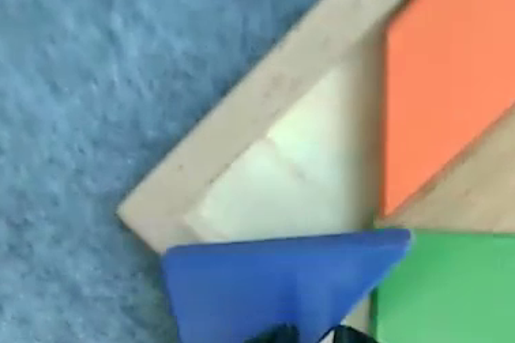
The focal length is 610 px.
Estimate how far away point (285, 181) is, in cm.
12.1
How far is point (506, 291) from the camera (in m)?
0.121
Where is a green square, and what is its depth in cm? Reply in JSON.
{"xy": [459, 311], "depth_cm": 12.3}
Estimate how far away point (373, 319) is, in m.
0.125
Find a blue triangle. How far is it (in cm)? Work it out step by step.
Location: (232, 290)
Edges: (174, 311), (378, 283)
Size in the image = √((378 − 174)² + (311 − 283)²) = 206 px
Physical size ≈ 4.2 cm
Depth = focal length × physical size / size in the image = 610 × 4.2 / 206 = 12.4 cm
